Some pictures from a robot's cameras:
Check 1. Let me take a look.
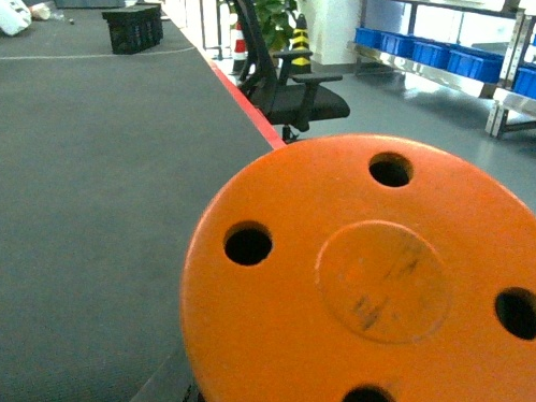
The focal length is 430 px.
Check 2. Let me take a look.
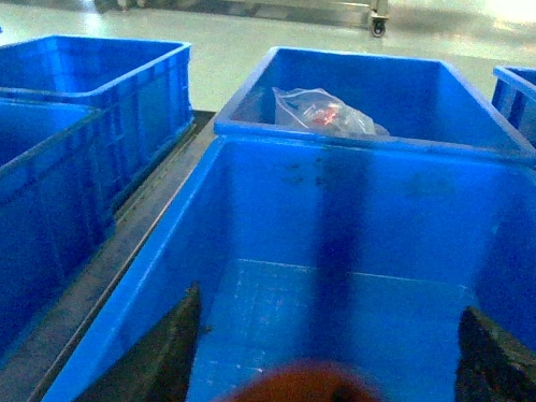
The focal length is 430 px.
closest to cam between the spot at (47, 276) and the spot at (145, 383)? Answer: spot at (145, 383)
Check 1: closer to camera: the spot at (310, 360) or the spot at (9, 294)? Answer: spot at (310, 360)
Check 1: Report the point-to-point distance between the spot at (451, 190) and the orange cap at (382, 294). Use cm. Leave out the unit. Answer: 2.5
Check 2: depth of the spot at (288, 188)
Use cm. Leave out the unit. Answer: 46.8
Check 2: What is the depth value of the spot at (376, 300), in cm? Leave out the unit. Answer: 46.8
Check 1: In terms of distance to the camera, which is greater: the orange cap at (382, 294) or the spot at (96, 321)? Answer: spot at (96, 321)
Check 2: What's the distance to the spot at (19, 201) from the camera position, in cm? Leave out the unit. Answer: 38.6
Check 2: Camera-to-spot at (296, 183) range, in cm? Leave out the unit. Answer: 46.5
